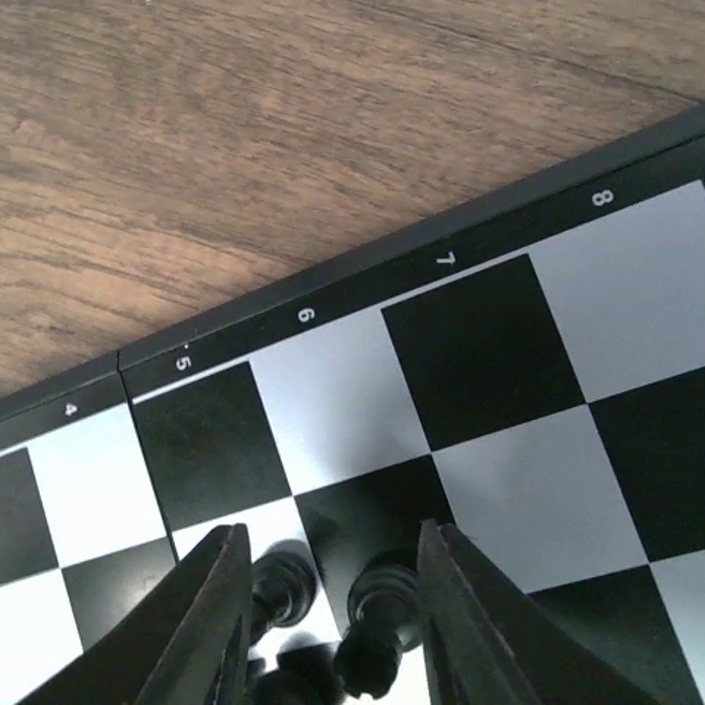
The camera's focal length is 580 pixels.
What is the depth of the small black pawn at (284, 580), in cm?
11.6
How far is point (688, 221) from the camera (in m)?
0.106
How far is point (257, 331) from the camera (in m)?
0.129
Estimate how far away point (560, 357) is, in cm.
11.1
